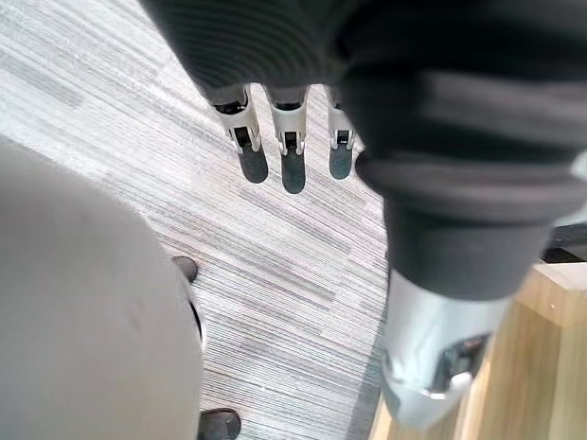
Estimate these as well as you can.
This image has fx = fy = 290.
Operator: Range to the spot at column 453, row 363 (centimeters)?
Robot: 7 centimeters
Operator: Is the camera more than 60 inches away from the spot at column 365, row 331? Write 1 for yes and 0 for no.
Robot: 0
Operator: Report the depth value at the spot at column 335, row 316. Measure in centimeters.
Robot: 62 centimeters
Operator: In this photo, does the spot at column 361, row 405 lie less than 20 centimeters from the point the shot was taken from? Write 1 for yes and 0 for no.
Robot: 0
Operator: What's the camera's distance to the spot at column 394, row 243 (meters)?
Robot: 0.07 meters
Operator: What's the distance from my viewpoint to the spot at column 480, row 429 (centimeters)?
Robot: 38 centimeters
